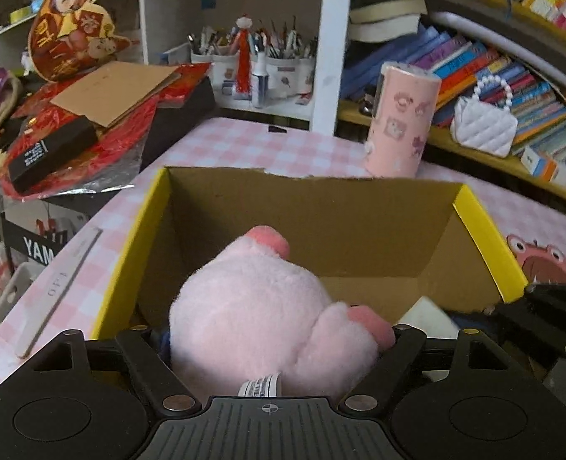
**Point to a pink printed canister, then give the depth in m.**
[402, 123], 0.37m

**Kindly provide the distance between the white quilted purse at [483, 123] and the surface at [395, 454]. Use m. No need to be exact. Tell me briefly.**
Estimated: 0.57m.

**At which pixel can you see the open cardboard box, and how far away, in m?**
[312, 186], 0.23m

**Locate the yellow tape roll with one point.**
I can't see the yellow tape roll here.

